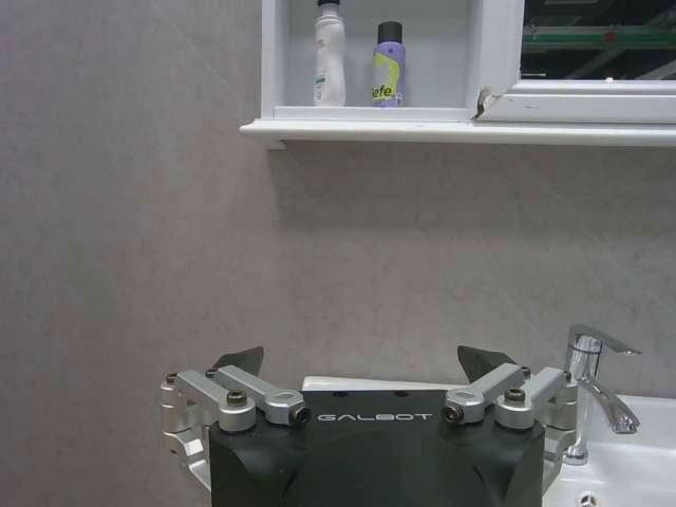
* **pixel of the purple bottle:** (388, 66)
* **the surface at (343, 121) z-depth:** 0.51 m
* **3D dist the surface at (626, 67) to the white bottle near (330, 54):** 0.39 m
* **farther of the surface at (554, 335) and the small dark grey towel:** not found
